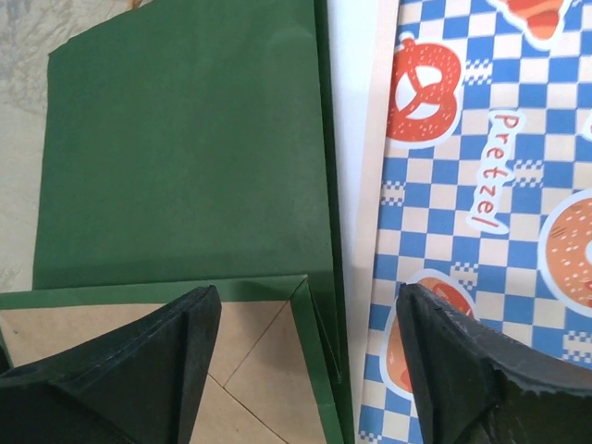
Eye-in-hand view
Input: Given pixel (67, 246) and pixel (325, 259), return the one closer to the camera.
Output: pixel (325, 259)
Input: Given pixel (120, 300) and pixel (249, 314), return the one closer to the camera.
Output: pixel (249, 314)
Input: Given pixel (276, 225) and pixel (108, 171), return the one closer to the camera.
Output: pixel (276, 225)
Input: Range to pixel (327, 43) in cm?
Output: 19.7 centimeters
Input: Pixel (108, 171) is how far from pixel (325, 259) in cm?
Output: 14.9 centimeters
